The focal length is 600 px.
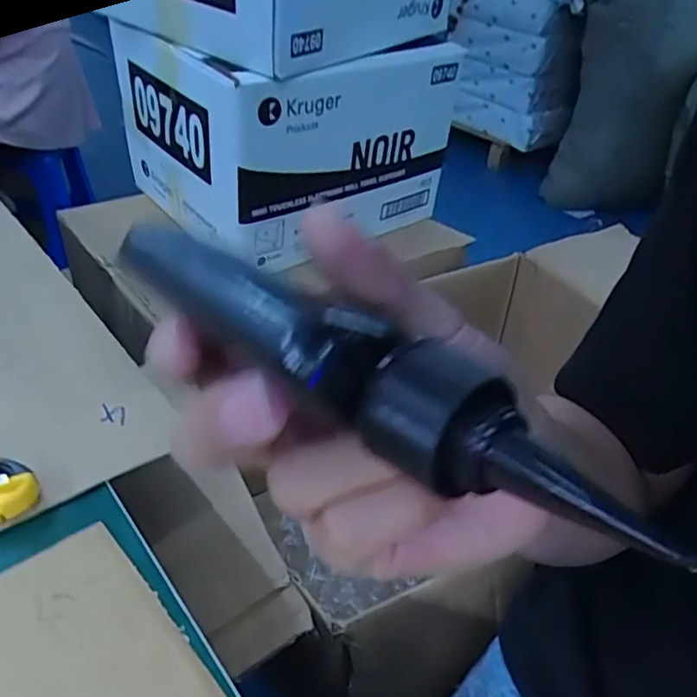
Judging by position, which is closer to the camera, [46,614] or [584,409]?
[46,614]

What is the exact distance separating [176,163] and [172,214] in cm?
7.9

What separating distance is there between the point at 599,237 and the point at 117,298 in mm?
700

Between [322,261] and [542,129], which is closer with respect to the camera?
[322,261]

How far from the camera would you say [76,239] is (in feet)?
2.80

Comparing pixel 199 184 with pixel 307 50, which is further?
pixel 199 184

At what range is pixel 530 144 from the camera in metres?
2.69

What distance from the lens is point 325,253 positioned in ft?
2.83

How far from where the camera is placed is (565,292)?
905 mm

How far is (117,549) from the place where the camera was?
304mm

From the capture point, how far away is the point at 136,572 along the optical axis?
297 mm

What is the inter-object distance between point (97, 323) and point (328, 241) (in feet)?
1.46

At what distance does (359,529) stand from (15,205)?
1.88 metres

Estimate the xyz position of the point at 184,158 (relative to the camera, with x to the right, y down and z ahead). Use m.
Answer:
(-0.217, -0.251, 0.794)

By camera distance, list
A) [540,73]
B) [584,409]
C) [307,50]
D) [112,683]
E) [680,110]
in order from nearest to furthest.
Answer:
[112,683], [584,409], [307,50], [680,110], [540,73]

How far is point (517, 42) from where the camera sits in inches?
100.17

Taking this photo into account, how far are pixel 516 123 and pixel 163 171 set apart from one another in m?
2.19

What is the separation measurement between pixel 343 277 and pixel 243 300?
0.16 meters

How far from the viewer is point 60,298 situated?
45.4 centimetres

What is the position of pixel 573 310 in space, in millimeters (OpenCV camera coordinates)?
(344, -57, 916)

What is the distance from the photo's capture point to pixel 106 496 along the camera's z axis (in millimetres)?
330

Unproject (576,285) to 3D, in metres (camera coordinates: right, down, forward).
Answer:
(0.346, -0.095, 0.912)

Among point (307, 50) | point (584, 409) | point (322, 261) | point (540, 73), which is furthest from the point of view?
point (540, 73)
